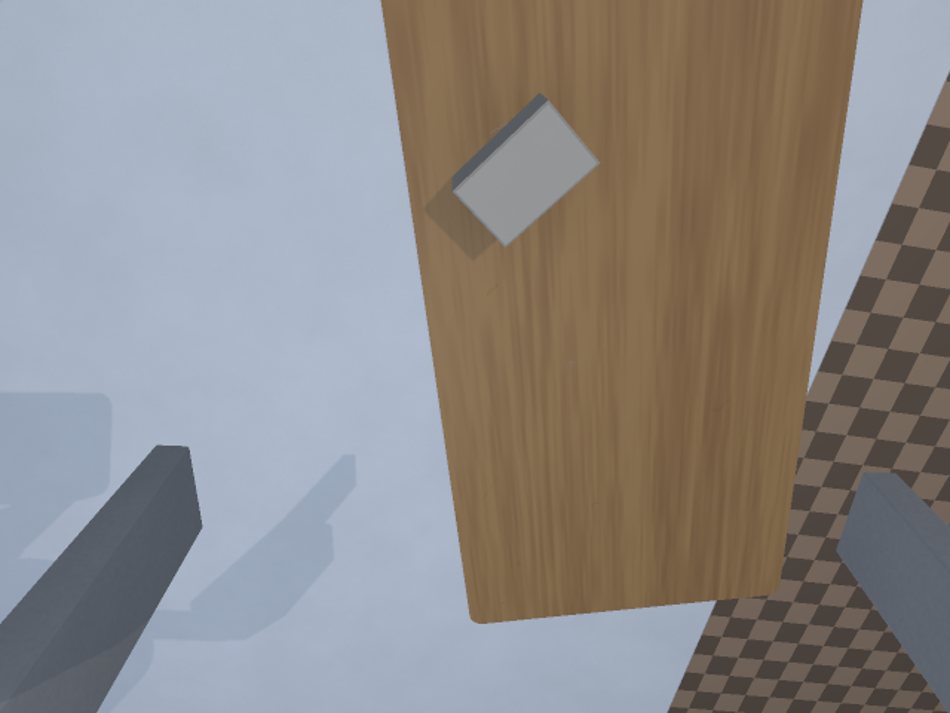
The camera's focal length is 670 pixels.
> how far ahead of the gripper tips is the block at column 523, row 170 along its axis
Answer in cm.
Approx. 21.7 cm.
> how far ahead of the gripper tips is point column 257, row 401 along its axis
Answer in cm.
Approx. 24.8 cm.
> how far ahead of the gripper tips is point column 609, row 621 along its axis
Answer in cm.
Approx. 26.1 cm.
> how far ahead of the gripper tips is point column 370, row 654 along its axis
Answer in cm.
Approx. 25.4 cm.
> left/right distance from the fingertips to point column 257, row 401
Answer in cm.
13.6 cm left, approximately.
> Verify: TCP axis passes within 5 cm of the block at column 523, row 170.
yes
